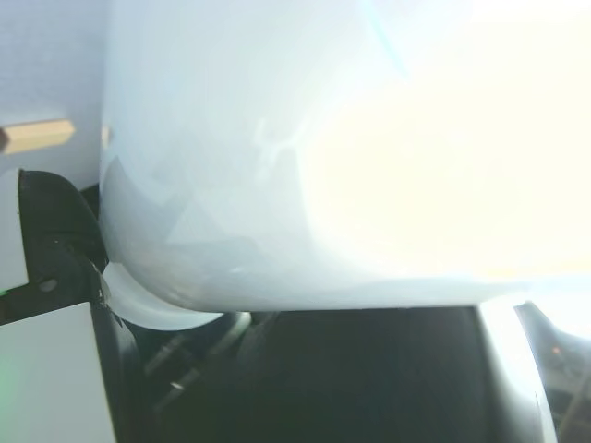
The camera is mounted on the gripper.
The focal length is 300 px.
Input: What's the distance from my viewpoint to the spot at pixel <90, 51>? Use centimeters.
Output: 23
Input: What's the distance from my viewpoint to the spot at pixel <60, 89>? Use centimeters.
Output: 25
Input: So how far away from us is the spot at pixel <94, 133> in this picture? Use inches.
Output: 13
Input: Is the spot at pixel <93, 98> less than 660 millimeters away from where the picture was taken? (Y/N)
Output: Y
